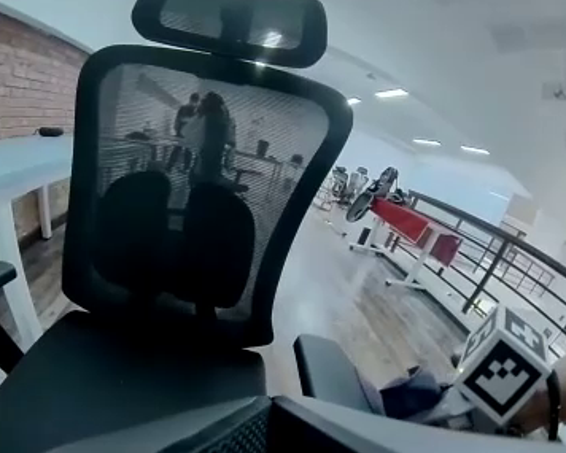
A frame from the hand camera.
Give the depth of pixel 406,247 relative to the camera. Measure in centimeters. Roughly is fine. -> approximately 309 centimeters
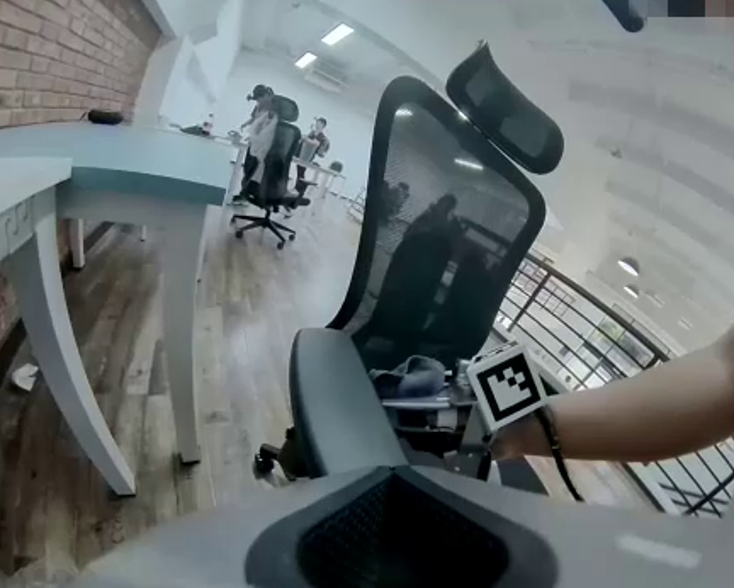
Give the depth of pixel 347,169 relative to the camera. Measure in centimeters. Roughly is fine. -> approximately 478 centimeters
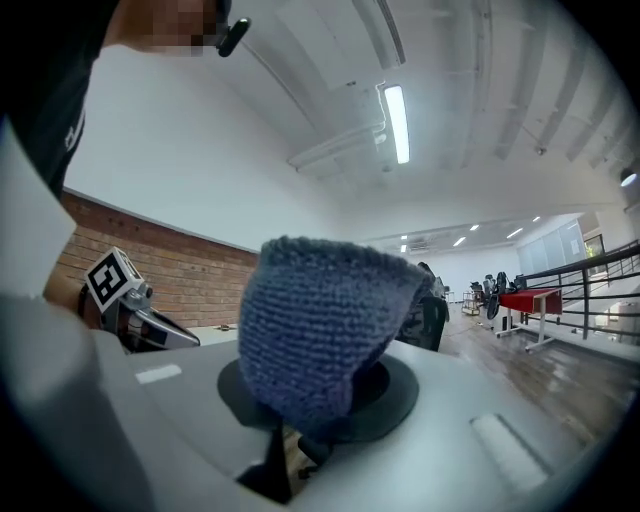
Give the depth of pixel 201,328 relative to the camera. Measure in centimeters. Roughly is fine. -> approximately 84 centimeters
